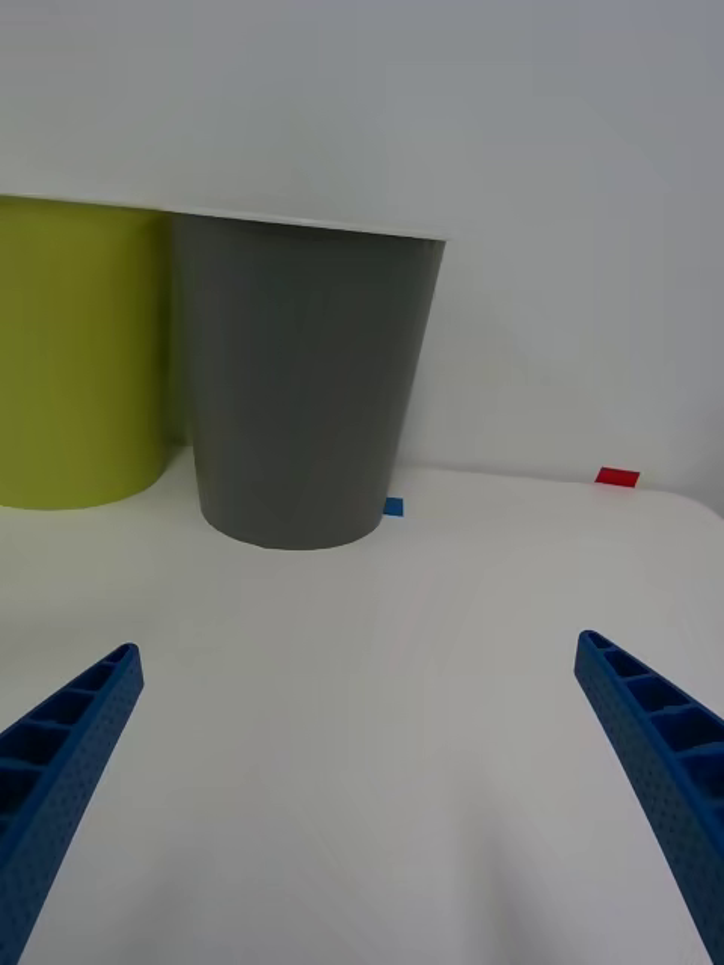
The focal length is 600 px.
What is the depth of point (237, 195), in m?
0.530
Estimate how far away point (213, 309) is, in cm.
37.7
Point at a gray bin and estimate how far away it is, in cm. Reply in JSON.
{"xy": [300, 377], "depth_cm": 38.7}
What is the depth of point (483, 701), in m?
0.321
